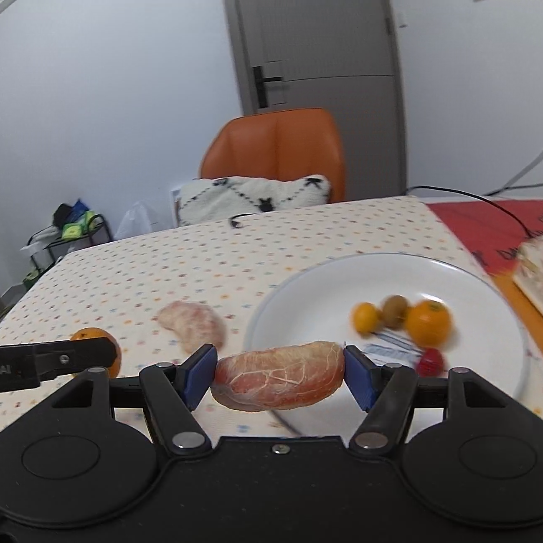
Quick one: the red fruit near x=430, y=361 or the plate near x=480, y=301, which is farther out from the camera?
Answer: the plate
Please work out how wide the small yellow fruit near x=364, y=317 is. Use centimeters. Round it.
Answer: 3 cm
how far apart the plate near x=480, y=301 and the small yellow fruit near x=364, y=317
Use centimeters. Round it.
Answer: 10 cm
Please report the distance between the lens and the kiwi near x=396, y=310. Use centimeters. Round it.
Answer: 24 cm
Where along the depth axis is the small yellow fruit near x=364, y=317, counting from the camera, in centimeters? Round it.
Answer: 25 cm
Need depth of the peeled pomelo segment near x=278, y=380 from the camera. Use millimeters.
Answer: 120 mm
